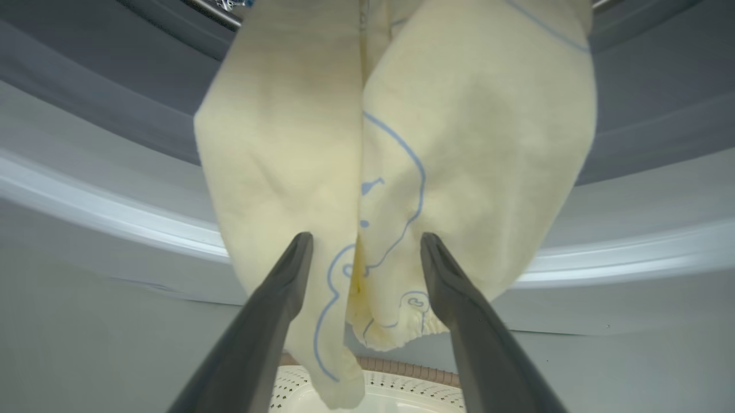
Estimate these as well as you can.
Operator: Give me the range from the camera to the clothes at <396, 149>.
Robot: 9.3 centimetres
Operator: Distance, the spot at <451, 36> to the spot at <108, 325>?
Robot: 51.7 centimetres
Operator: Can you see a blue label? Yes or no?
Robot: no
